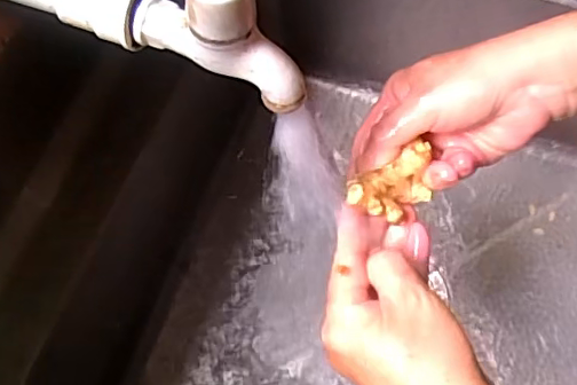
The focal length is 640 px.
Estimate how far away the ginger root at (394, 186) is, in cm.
39.0
